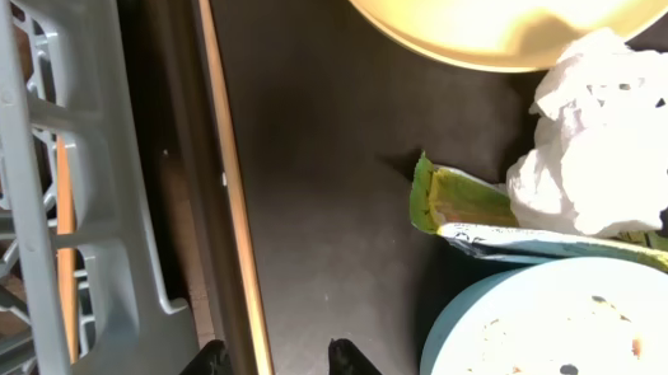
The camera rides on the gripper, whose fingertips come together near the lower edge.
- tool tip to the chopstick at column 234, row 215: 11 cm
